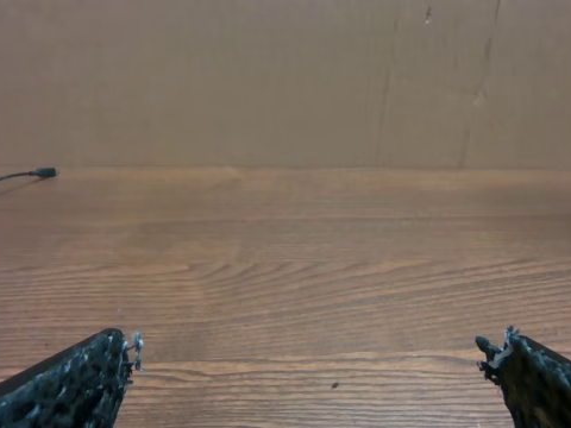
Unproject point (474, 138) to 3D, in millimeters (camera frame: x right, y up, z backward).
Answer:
(306, 123, -602)

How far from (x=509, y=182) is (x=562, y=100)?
157 millimetres

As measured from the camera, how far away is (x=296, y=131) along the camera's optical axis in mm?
599

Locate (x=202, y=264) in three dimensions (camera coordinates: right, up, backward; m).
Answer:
(-0.084, -0.052, -0.404)

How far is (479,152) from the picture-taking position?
613mm

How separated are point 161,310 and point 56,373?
286 mm

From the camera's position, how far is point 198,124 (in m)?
0.595

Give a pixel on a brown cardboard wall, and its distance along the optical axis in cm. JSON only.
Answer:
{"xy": [318, 71], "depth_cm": 55.8}

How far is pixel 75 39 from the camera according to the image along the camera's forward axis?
1.778ft

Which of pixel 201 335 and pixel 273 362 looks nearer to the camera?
pixel 273 362

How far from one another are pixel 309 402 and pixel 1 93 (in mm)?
598

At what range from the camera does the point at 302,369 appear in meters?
0.291

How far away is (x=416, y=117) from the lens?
586mm

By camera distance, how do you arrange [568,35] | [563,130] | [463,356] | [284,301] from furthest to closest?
1. [563,130]
2. [568,35]
3. [284,301]
4. [463,356]

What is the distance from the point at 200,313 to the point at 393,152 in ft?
1.349

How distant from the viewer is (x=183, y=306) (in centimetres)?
35.1

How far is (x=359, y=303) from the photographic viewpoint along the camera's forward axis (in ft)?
1.146
